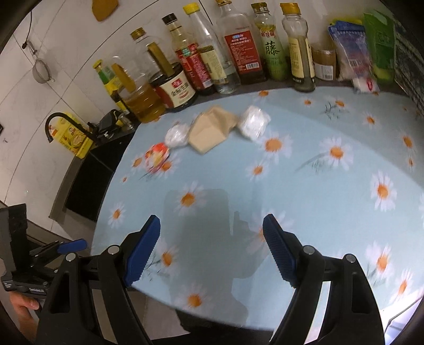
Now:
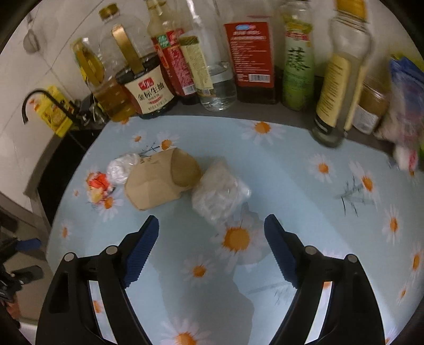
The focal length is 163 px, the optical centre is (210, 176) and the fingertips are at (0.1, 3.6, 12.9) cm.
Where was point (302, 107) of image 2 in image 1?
[284, 77]
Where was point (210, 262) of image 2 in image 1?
[263, 162]
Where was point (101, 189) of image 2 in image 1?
[161, 152]
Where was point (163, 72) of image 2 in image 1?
[186, 74]
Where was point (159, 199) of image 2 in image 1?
[215, 140]
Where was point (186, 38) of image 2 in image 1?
[205, 47]
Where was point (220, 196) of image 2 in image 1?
[257, 121]
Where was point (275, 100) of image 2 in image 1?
[265, 78]
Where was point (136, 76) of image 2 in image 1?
[168, 79]
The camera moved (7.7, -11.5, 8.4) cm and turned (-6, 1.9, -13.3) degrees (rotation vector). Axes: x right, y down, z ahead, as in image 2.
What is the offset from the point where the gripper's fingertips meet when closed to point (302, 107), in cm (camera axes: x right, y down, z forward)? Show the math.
In image 1: (284, 77)
Lens distortion: too large to triangulate
Depth ≈ 21.1 cm
Right of the camera ≈ 14.6 cm
Down from the camera ≈ -10.9 cm
Offset = (right, down, depth) − fingertips = (14.6, -10.9, 21.1) − (0.1, 3.6, 12.9) = (14.5, -14.5, 8.2) cm
If I closed now, would that point be between the fingertips? no
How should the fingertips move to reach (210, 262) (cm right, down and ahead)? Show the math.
In image 1: (263, 162)
Lens distortion: too large to triangulate
Depth ≈ 15.1 cm
Right of the camera ≈ 0.0 cm
Down from the camera ≈ 8.9 cm
Offset = (right, down, depth) − fingertips = (0.0, 8.9, 15.1) − (0.1, 3.6, 12.9) = (-0.1, 5.3, 2.2) cm
If I closed now, would that point be between the fingertips? no
